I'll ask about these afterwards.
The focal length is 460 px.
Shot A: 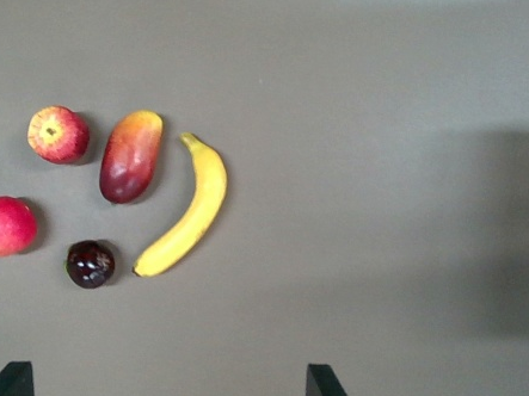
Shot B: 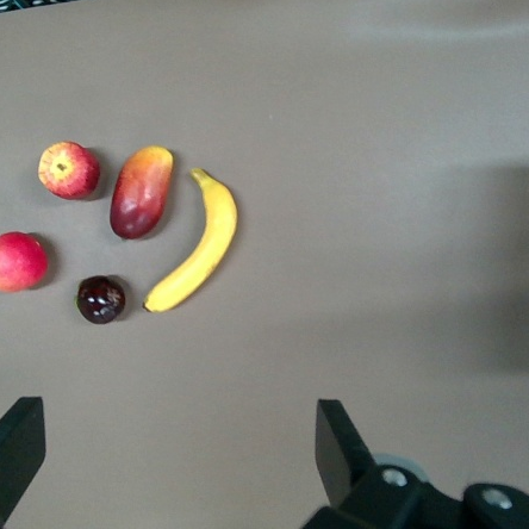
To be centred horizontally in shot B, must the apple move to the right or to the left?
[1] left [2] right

2

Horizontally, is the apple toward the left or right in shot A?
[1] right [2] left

2

